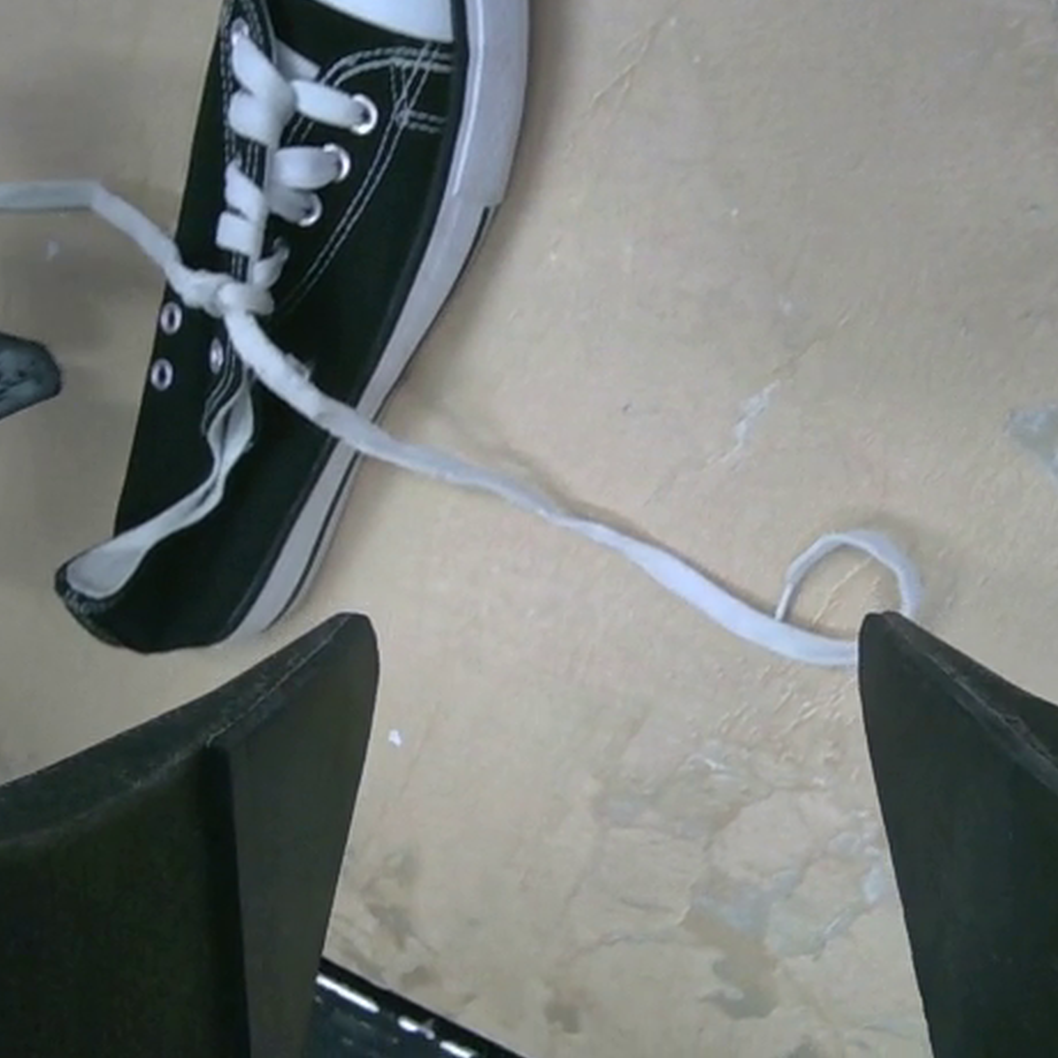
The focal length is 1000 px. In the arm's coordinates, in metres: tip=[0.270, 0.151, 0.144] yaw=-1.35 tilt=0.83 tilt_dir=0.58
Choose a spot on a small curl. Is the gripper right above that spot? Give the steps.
Small curl: at (849, 571)
Spot straight below the gripper: (793, 522)
Gap right in the image ≈ 0.017 m
Gap up in the image ≈ -0.013 m
Image right, in the arm's axes = (cos(yaw), sin(yaw)) = (cos(-1.35), sin(-1.35)) = (0.219, -0.976)
Image up, in the arm's axes = (-sin(yaw), cos(yaw)) = (0.976, 0.219)
Move = gap right × image right + gap up × image up = 0.017 × (0.219, -0.976) + (-0.013) × (0.976, 0.219) = (-0.009, -0.019) m
Target = tip + move = (0.270, 0.151) + (-0.009, -0.019) = (0.261, 0.132) m
Distance to move = √((-0.009)² + (-0.019)²) = 0.021 m
Lined up (within 0.02 m)? 0.021 ≥ 0.02, so no
